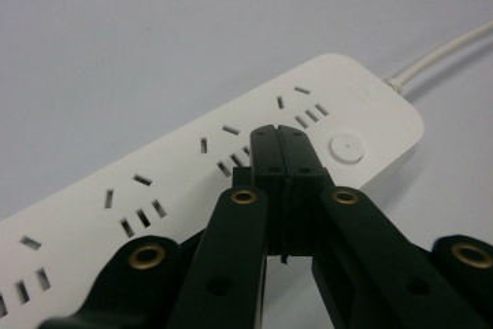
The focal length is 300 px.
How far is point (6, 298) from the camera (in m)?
0.09
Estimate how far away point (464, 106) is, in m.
0.19
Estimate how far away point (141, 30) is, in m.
0.21
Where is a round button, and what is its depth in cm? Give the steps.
Location: (345, 147)
Endpoints: (330, 148), (363, 148)
Apparent size = 363 − 330 = 33 px
Actual size ≈ 1.5 cm
Depth = focal length × actual size ÷ apparent size = 300 × 1.5 ÷ 33 = 13.6 cm
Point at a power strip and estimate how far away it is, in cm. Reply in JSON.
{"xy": [163, 185], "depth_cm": 11.5}
